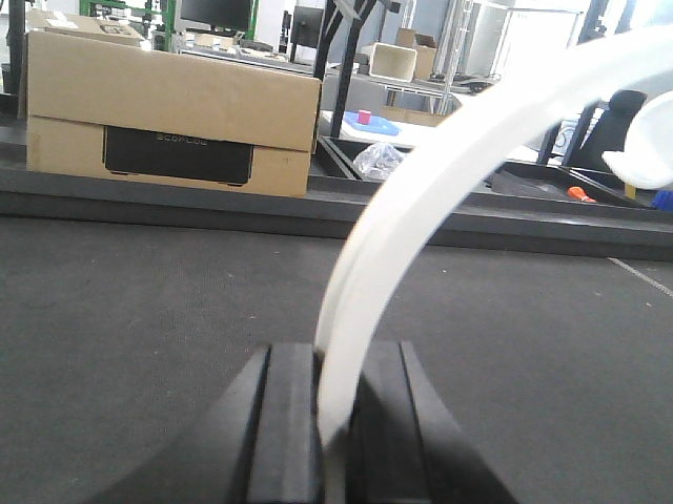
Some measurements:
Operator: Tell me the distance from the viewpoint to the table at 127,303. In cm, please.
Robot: 67.3 cm or so.
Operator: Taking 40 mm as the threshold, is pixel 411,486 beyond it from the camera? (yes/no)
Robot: yes
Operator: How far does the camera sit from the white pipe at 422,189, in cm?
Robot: 9.0 cm.
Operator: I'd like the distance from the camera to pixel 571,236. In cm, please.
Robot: It's 111.5 cm away.
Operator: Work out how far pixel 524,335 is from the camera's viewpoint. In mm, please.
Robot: 791 mm or so.
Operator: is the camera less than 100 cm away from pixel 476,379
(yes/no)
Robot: yes
